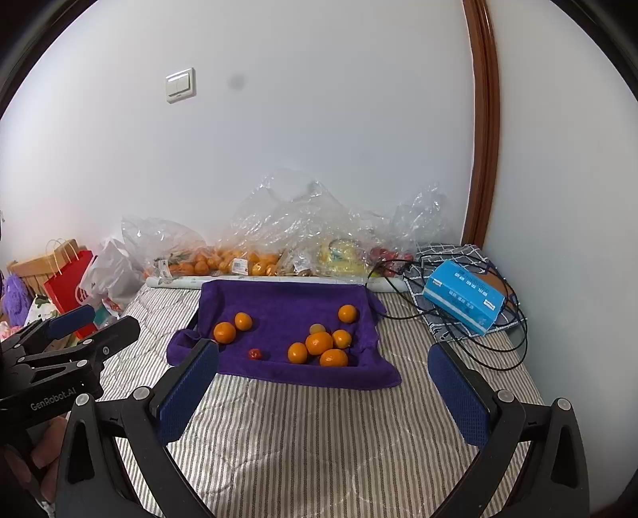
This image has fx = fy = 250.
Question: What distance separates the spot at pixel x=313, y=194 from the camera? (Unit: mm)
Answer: 588 mm.

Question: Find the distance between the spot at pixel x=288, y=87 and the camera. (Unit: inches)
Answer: 17.9 in.

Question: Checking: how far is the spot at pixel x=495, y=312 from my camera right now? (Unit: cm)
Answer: 36.3 cm.

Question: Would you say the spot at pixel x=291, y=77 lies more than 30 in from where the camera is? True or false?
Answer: False.

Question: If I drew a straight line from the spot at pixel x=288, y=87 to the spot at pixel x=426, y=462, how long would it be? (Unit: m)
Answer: 0.750 m.

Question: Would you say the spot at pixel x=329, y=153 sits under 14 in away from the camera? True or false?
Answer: False.

